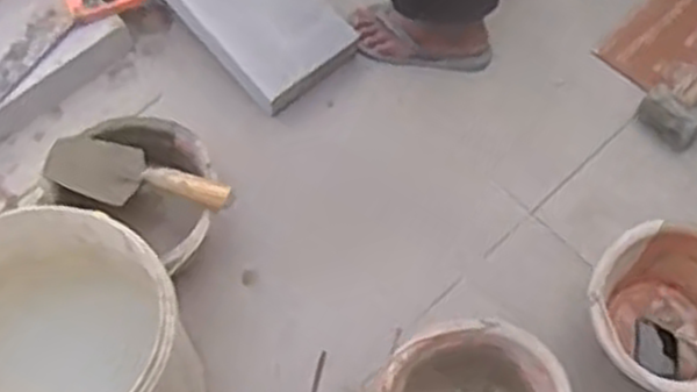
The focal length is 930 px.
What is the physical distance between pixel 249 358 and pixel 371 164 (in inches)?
14.68

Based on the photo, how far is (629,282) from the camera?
1.413m

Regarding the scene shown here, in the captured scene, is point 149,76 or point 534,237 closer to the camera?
point 534,237

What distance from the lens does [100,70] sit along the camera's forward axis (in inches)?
62.76

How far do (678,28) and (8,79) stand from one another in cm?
113.8

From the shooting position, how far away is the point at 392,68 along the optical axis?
1605mm

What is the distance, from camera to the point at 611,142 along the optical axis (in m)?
1.525

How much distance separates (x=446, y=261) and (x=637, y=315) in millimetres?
307

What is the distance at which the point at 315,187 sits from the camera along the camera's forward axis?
151.4cm

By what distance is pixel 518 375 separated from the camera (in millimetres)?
1280

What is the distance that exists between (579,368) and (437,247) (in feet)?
0.953

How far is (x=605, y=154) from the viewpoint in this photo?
4.981 feet

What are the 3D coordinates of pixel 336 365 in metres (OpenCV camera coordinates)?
(-0.016, 0.255, 1.398)

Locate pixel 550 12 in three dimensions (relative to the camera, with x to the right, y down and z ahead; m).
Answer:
(0.368, -0.333, 1.658)

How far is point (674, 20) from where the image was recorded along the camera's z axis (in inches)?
64.26

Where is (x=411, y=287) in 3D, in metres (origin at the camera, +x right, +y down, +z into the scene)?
(0.101, 0.144, 1.442)

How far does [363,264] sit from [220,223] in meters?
0.234

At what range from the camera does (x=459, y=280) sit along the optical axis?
4.723 ft

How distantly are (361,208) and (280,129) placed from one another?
0.638 ft
